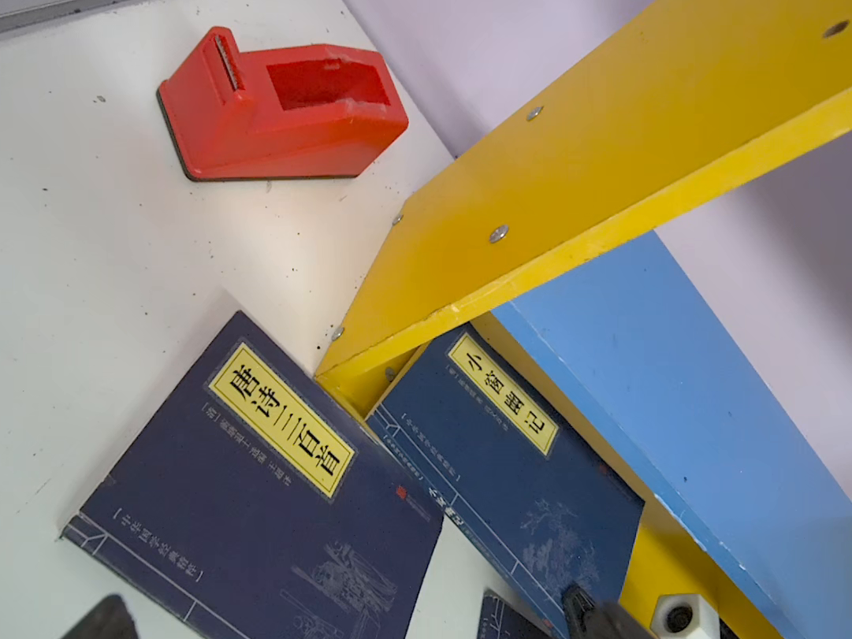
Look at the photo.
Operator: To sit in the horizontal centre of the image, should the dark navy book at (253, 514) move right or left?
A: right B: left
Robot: A
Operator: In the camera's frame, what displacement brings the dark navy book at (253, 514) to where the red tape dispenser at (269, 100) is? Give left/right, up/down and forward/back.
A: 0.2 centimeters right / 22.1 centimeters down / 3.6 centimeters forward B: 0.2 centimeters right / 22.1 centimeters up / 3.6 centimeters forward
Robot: B
